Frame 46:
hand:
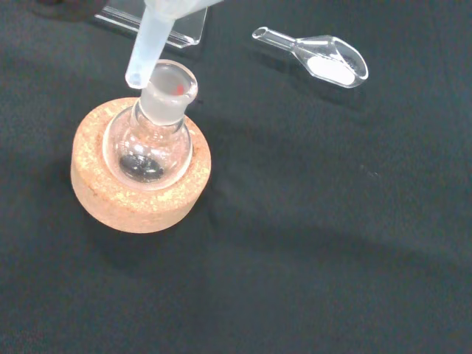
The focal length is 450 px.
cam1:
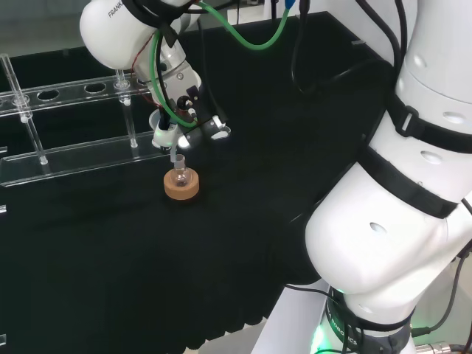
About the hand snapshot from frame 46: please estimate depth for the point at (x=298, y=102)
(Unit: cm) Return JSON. {"result_cm": 36.8}
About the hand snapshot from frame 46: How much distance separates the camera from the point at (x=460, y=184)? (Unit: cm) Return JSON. {"result_cm": 39.2}
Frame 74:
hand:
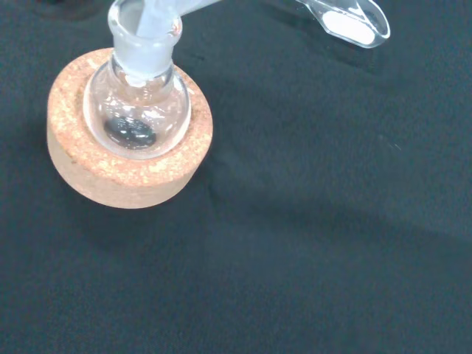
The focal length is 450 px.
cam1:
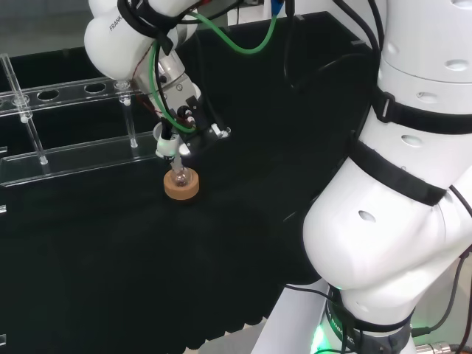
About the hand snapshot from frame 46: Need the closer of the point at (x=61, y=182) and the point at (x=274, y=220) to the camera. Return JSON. {"result": "point at (x=61, y=182)"}
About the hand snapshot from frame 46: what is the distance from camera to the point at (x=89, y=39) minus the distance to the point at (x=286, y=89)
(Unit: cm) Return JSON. {"result_cm": -5.0}
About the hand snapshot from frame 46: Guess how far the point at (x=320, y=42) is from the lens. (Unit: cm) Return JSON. {"result_cm": 38.0}
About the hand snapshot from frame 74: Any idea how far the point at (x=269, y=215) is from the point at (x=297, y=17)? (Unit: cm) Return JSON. {"result_cm": 16.6}
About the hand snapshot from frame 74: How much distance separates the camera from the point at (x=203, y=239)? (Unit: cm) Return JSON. {"result_cm": 23.7}
